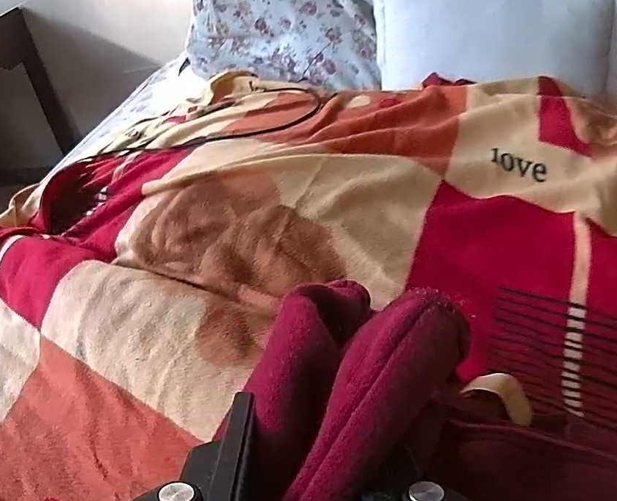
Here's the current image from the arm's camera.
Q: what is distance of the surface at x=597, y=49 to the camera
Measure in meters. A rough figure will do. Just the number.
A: 0.51
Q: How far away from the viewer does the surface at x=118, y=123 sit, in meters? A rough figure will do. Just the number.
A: 0.75
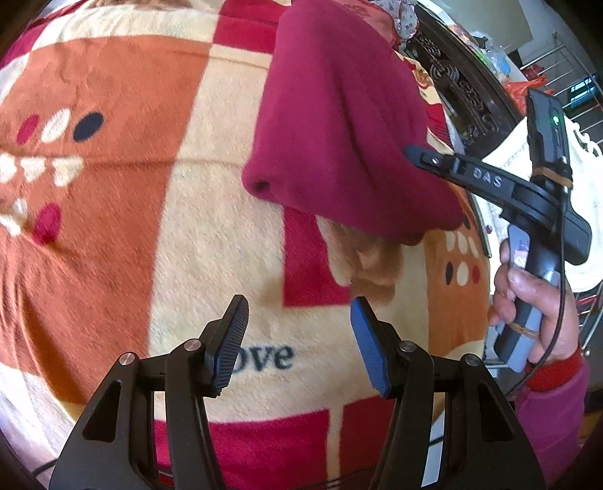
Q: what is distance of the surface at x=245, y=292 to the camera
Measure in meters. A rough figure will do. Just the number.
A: 0.14
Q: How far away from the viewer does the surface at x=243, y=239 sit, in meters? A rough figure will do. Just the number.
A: 0.15
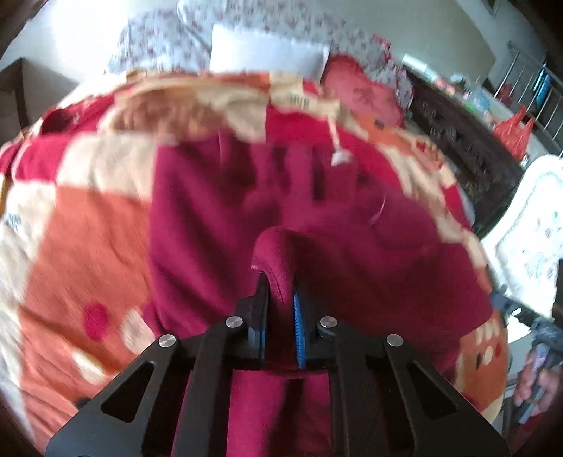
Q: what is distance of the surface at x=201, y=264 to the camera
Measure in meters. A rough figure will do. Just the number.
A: 0.14
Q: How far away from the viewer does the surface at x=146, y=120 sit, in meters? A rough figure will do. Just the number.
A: 0.22
